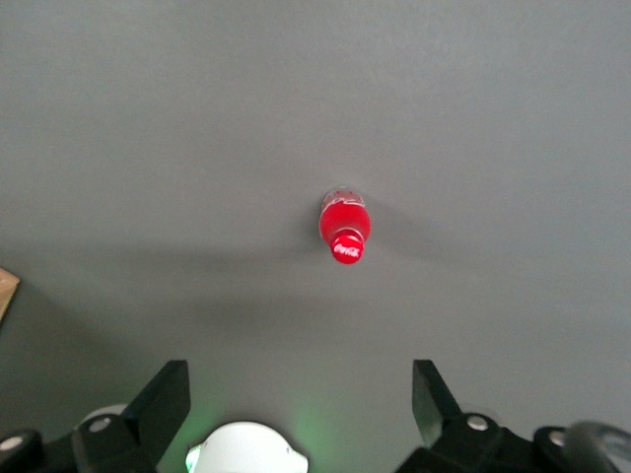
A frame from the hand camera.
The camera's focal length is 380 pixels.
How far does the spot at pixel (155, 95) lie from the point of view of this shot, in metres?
approx. 0.452 meters
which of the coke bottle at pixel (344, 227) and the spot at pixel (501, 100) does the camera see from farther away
the spot at pixel (501, 100)
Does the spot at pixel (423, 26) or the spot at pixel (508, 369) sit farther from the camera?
the spot at pixel (508, 369)
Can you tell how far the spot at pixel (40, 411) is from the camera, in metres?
approx. 0.574 meters
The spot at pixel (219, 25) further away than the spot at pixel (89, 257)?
no
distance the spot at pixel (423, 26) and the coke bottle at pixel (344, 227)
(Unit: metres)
approx. 0.273 meters
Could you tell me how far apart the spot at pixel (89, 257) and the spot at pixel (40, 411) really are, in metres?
approx. 0.273 meters
